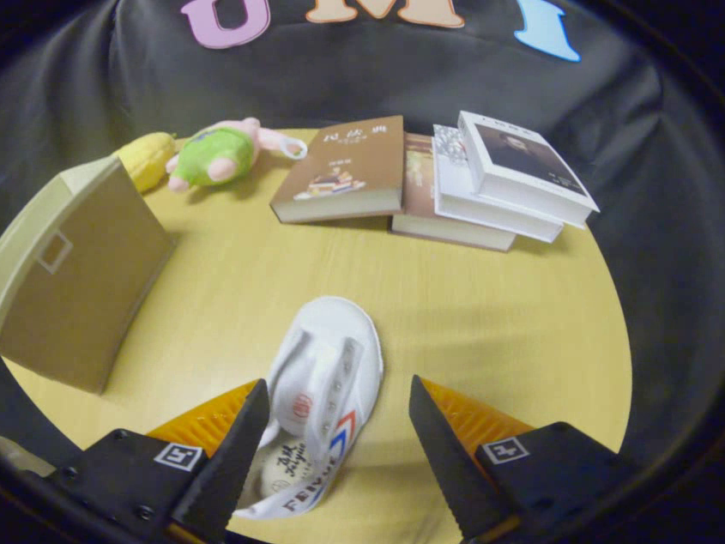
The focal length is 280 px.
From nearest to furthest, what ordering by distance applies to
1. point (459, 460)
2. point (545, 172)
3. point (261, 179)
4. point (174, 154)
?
1. point (459, 460)
2. point (545, 172)
3. point (261, 179)
4. point (174, 154)

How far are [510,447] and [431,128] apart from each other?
73.4 centimetres

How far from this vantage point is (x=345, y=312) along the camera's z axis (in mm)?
231

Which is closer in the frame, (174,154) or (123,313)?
(123,313)

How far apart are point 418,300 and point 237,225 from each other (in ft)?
0.89

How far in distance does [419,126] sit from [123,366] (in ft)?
2.63

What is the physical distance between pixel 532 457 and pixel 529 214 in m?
0.28

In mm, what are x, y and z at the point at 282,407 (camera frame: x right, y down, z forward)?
(-55, 111, 173)

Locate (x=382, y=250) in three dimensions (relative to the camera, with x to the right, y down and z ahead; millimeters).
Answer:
(23, -30, 331)

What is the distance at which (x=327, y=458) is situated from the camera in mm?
162

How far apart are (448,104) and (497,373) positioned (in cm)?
65.0

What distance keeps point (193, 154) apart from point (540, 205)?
0.48m

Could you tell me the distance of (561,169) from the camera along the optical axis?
29.9 cm

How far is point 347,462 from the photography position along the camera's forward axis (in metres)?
0.19

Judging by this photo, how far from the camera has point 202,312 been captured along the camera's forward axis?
28.4cm

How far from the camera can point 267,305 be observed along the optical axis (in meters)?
0.29

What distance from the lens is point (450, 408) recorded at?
0.11 m

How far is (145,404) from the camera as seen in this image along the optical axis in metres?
0.21

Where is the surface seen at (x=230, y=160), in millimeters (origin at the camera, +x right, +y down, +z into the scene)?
(-186, -185, 343)

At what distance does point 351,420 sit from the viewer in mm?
187

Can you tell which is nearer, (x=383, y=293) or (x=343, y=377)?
(x=343, y=377)

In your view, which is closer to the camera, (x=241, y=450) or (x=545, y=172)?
(x=241, y=450)

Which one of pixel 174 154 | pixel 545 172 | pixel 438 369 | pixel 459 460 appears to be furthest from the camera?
pixel 174 154
